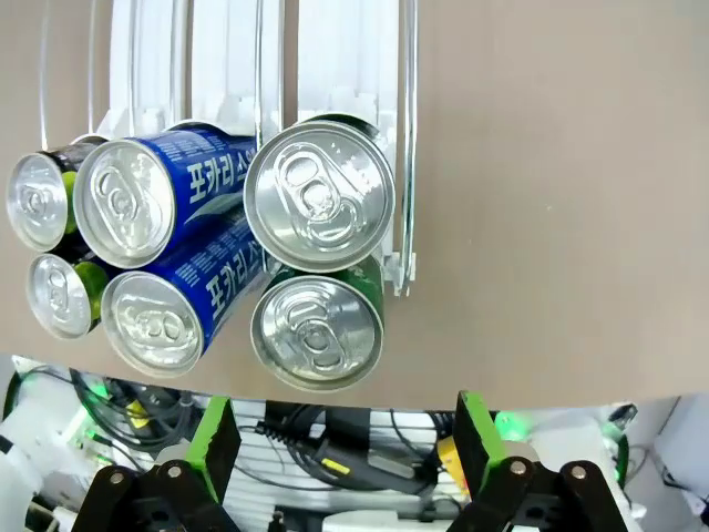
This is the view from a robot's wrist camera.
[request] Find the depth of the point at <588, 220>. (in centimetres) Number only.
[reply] 26.6
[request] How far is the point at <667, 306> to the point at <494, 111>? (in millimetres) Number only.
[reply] 239
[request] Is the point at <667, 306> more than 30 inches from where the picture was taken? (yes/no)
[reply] No.
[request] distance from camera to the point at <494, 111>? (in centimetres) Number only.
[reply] 24.4
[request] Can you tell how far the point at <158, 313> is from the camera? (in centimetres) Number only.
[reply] 15.1
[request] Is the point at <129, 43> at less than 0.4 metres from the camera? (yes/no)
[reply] Yes.
